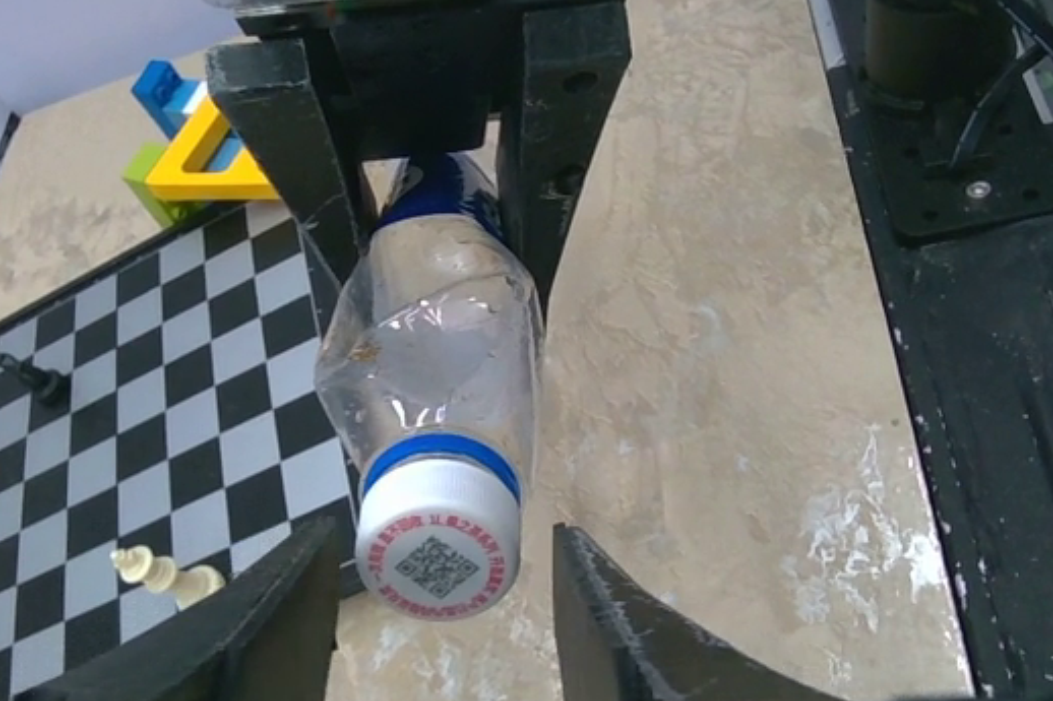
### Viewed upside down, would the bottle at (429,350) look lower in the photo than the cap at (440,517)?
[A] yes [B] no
A

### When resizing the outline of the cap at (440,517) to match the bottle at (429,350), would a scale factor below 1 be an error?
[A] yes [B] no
A

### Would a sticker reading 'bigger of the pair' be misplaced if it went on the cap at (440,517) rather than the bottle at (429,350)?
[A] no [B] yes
B

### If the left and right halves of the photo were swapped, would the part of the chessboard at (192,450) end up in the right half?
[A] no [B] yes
B

